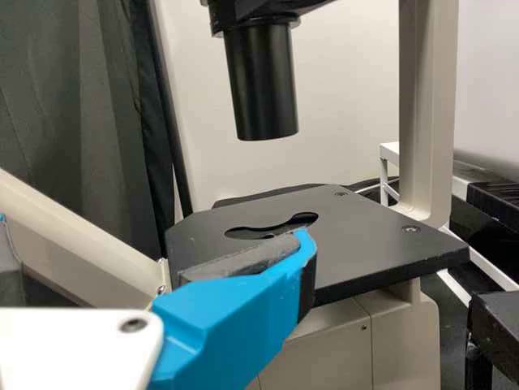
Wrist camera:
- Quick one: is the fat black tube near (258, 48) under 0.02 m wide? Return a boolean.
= False
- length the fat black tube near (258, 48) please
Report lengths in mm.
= 72
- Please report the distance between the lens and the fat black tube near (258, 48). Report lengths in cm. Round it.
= 23
